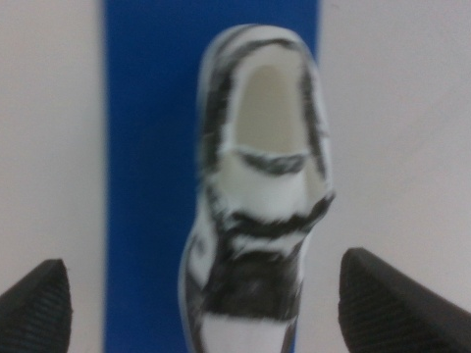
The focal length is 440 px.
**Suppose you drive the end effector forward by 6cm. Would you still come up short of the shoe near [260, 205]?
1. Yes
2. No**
2

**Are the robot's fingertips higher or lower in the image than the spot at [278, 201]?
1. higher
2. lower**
2

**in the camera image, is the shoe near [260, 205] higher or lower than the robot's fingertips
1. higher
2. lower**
1

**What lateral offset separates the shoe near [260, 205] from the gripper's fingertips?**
right by 0.019m

